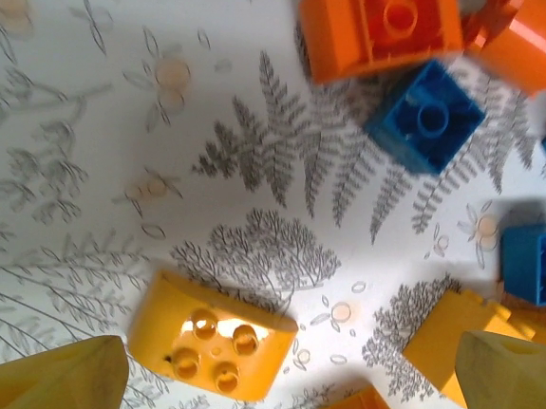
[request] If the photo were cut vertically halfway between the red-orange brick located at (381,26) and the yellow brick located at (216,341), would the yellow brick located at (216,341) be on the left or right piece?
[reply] left
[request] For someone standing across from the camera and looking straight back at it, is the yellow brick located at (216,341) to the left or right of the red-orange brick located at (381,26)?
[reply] right
